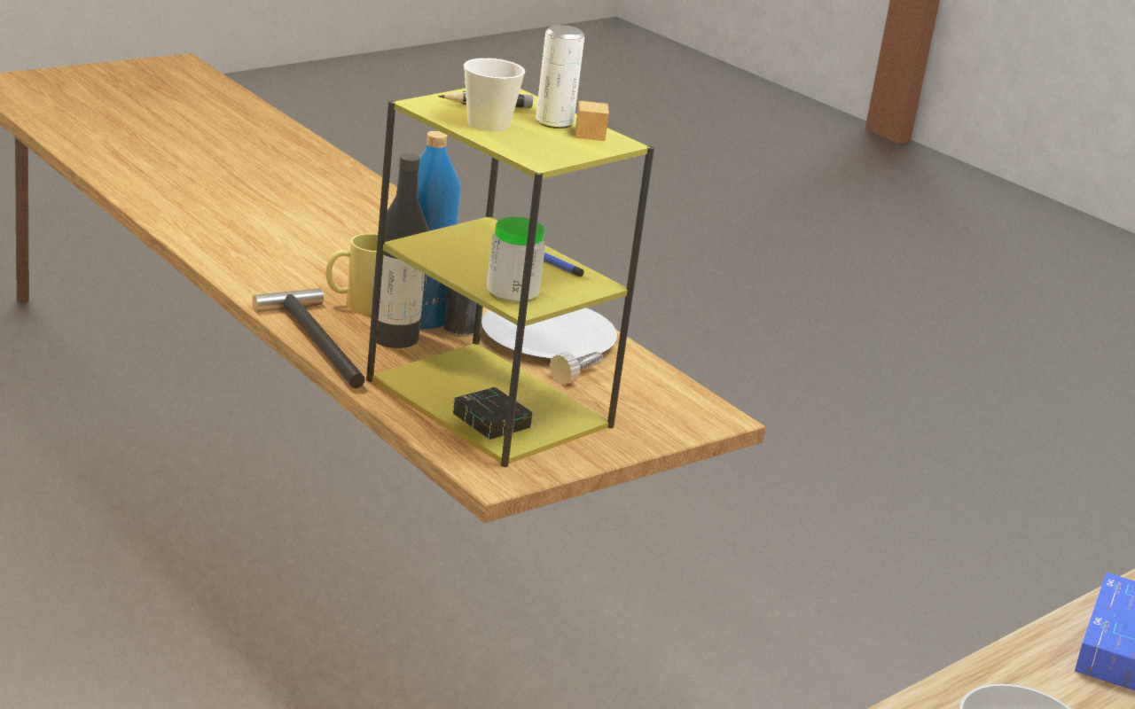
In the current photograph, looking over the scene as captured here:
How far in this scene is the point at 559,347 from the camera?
303.7 cm

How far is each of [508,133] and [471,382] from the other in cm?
43.7

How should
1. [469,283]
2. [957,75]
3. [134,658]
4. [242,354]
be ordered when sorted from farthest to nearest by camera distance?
1. [957,75]
2. [242,354]
3. [134,658]
4. [469,283]

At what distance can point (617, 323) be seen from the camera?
15.160 ft

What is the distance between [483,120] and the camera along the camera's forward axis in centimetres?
261.0

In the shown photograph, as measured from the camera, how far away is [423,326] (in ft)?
10.00

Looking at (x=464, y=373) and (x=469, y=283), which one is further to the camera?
(x=464, y=373)

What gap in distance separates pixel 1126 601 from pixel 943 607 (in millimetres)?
1465

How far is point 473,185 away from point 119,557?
209.8 cm

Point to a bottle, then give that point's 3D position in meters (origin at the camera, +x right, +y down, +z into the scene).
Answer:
(396, 273), at (-0.259, -0.123, 2.922)

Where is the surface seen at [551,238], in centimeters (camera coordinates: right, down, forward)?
(-4.3, -30.3, 504.2)

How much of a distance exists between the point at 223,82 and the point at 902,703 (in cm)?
241.4

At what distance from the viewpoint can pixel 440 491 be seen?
3814 millimetres

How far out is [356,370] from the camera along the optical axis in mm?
2838

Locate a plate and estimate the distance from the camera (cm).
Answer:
(556, 333), 308.2 cm

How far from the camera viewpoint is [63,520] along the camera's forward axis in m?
3.56

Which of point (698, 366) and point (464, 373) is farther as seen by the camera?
point (698, 366)

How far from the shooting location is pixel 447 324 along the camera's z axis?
303.9cm

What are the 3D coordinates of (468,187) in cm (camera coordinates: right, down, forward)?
(-27.2, -46.0, 530.2)
